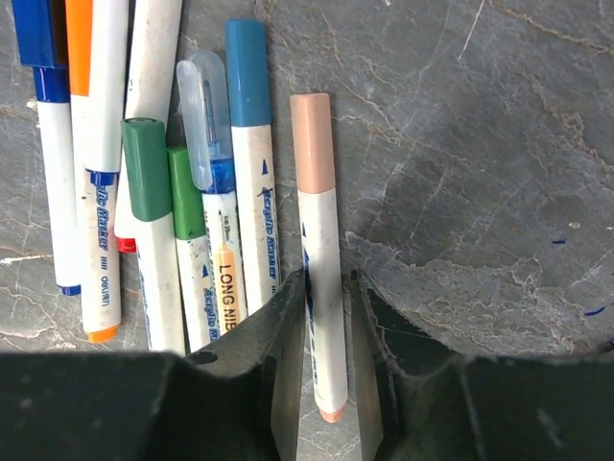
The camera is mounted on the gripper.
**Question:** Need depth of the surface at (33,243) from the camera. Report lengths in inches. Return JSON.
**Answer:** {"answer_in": 6.5}

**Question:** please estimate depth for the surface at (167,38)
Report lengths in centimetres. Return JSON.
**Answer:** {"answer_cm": 12.7}

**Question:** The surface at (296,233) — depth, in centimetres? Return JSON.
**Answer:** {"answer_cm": 14.9}

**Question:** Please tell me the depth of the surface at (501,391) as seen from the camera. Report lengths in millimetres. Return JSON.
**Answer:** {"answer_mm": 32}

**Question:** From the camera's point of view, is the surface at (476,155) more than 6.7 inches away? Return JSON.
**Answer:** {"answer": false}

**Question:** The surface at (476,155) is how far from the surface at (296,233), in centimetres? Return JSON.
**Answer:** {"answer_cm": 6.6}

